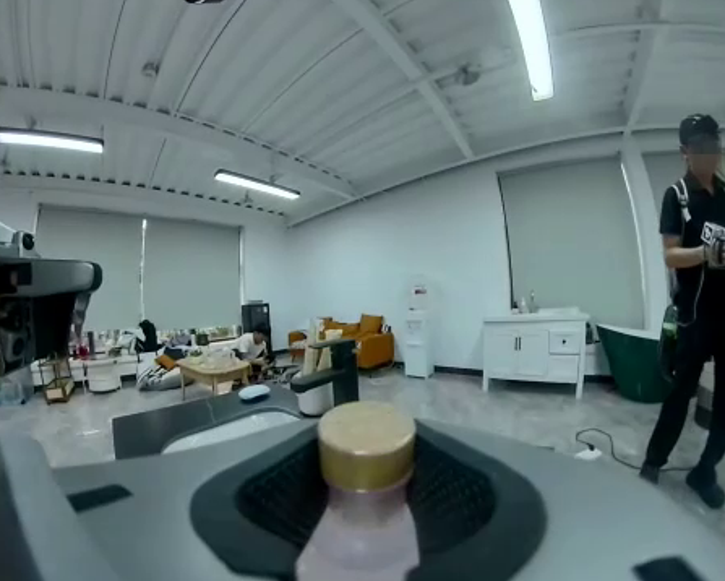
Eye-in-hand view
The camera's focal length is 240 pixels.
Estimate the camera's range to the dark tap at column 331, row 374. around 45.7 centimetres
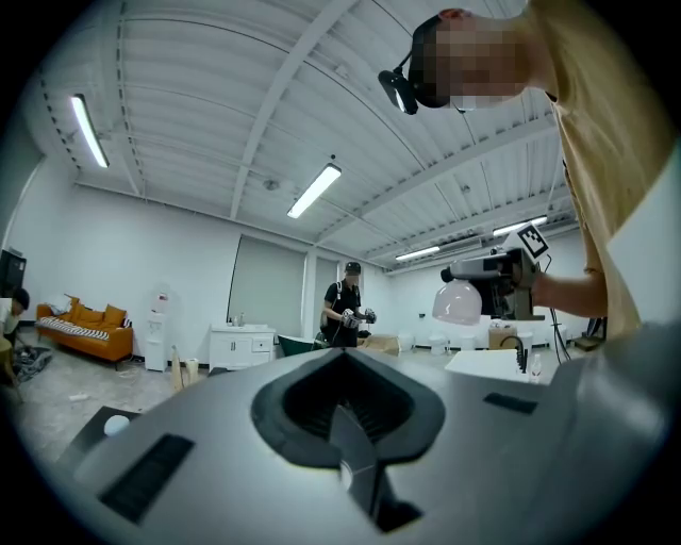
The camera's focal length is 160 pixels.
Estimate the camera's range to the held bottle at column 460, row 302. around 18.6 centimetres
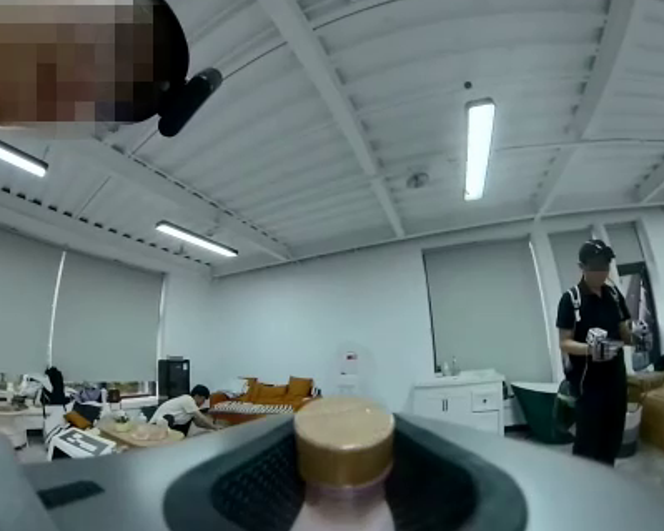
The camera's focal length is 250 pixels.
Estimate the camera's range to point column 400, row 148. around 206.9 centimetres
